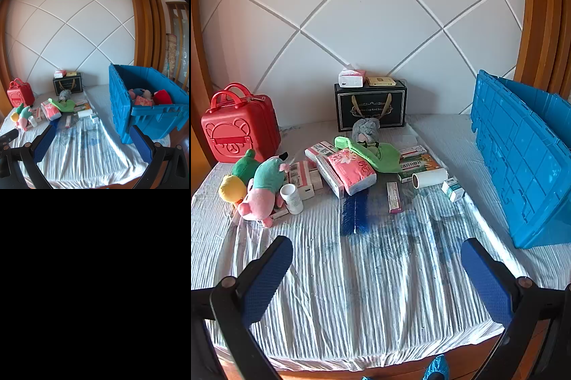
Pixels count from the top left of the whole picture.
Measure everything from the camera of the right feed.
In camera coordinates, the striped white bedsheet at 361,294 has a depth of 35 centimeters.
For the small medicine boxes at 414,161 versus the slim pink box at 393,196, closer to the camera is the slim pink box.
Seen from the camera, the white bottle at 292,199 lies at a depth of 45 centimeters.
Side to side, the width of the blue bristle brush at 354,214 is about 7 centimeters.
